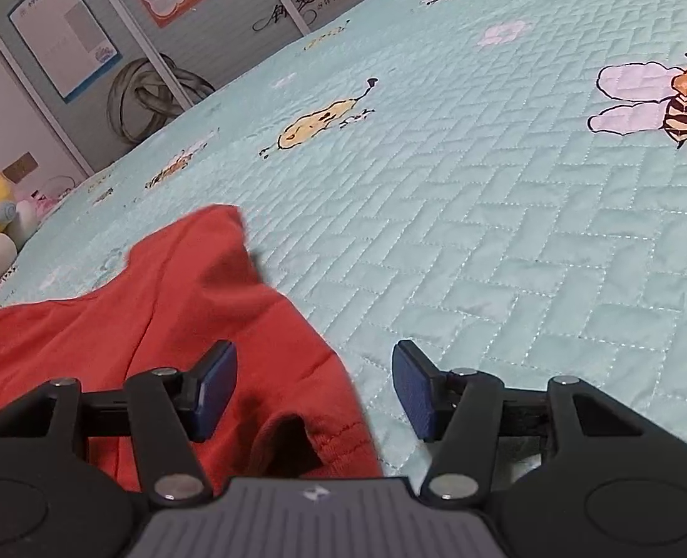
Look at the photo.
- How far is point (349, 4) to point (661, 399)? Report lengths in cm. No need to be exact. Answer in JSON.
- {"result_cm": 214}
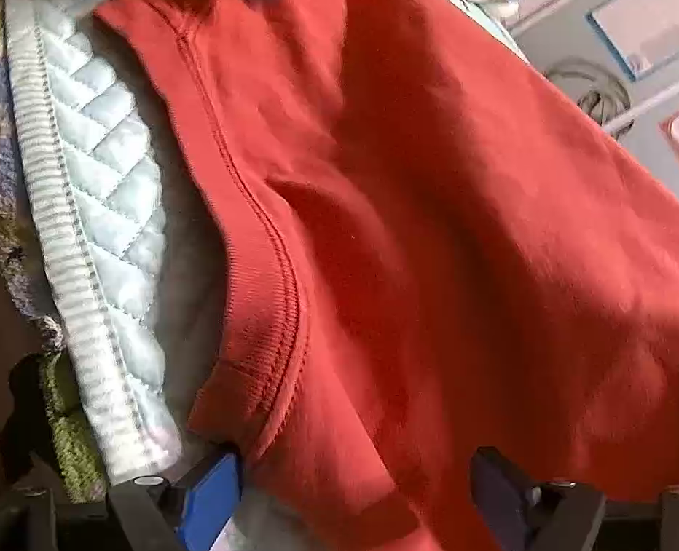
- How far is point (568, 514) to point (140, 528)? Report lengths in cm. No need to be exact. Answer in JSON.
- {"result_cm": 7}
